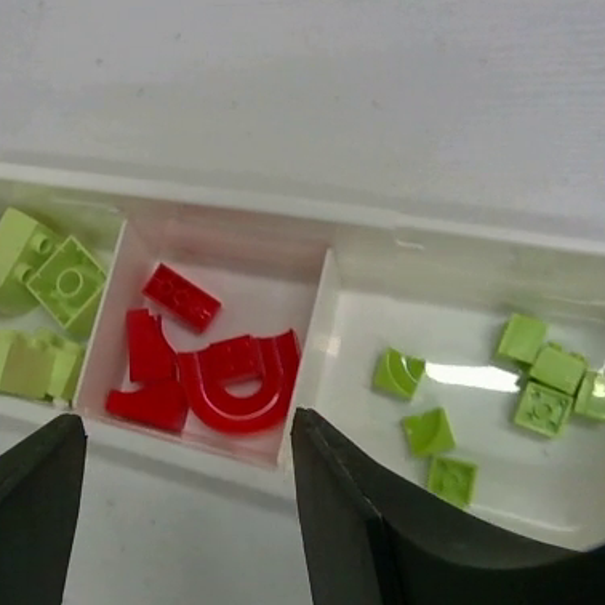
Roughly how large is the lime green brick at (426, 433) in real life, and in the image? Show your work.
Real size ≈ 1.7 cm
Opposite edges: (406, 439), (449, 427)
Size in pixels = √((449 − 406)² + (439 − 427)²) = 45 px
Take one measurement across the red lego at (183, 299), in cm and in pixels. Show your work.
Real size ≈ 3.2 cm
Opposite edges: (151, 278), (212, 319)
Size in pixels = √((212 − 151)² + (319 − 278)²) = 73 px
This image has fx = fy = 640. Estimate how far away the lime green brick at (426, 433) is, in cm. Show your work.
Distance from the camera = focal length × real size ÷ size in pixels = 640 × 1.7 ÷ 45 = 24.2 cm
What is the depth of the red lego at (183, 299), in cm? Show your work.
Distance from the camera = focal length × real size ÷ size in pixels = 640 × 3.2 ÷ 73 = 28.1 cm
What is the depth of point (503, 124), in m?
0.262
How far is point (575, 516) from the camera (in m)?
0.227
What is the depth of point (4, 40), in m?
0.355
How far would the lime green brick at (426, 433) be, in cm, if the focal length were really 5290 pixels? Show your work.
Distance from the camera = focal length × real size ÷ size in pixels = 5290 × 1.7 ÷ 45 = 199.8 cm
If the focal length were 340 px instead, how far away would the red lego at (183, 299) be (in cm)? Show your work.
Distance from the camera = focal length × real size ÷ size in pixels = 340 × 3.2 ÷ 73 = 14.9 cm
